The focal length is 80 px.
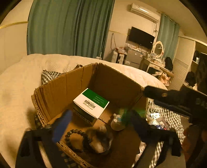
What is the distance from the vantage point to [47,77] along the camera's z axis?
13.46 inches

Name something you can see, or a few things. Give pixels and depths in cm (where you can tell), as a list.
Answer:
- torn-edged cardboard box [62, 89]: 21.3 cm
- dark bead bracelet [76, 139]
- barcode [91, 103]: 23.6 cm
- pale quilted bed [15, 90]
- white cap [117, 122]: 24.1 cm

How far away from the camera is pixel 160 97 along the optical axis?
0.086 metres

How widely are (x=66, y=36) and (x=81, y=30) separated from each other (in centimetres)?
57.2

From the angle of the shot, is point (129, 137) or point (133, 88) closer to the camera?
point (129, 137)

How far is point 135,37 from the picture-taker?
5.409 feet

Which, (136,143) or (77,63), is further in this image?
(77,63)

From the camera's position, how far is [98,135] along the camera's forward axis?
0.679 ft

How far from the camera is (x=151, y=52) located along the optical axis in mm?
1740

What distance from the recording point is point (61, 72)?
16.26 inches

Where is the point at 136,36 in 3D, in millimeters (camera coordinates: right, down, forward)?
(954, -1386, 1628)

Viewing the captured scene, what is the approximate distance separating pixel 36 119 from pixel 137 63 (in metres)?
2.077

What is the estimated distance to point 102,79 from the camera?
322 mm

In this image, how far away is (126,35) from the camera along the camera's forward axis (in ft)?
5.595

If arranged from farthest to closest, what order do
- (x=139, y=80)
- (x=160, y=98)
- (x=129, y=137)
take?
(x=139, y=80), (x=129, y=137), (x=160, y=98)

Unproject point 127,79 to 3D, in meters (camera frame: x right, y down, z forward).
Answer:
(0.095, -0.034, 0.270)

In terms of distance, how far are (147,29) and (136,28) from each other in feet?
1.193

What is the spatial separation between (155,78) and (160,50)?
1980 mm
